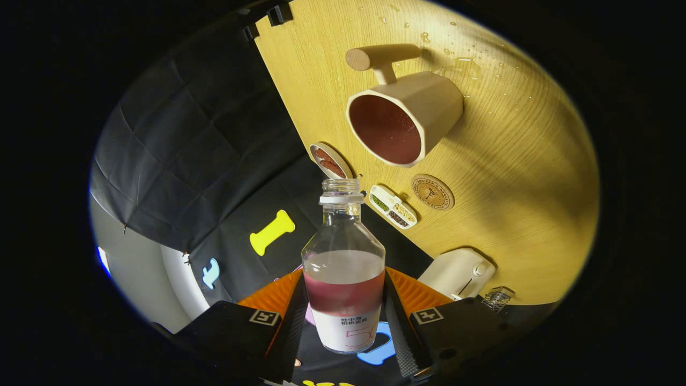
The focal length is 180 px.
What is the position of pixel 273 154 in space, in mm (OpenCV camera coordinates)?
(-475, -332, 1008)

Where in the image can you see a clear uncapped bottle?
[343,268]

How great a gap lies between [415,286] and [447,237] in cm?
32.8

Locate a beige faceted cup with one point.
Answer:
[404,118]

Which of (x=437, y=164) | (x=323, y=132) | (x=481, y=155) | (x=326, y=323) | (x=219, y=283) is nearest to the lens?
(x=326, y=323)

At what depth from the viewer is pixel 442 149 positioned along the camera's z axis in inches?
8.11

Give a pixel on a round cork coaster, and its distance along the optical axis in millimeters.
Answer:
[432,192], 298 millimeters

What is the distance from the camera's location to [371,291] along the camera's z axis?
0.341ft

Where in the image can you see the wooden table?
(525,177)

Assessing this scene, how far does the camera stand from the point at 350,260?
104mm

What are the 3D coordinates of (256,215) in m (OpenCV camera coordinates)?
(-0.550, 0.109, 0.950)

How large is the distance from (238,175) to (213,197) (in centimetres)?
25.5

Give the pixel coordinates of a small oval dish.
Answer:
[329, 161]

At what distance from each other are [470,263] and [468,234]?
74 millimetres

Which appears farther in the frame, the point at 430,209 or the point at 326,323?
the point at 430,209

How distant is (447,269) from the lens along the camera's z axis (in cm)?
30.4

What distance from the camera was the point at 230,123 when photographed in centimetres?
69.8

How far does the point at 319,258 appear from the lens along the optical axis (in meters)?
0.107

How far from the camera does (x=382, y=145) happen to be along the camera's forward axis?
16.6 centimetres

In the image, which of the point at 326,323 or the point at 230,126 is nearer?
the point at 326,323

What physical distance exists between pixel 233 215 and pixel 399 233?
1042mm

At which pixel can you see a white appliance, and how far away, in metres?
(458, 273), 0.279 metres

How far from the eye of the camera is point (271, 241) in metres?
0.837
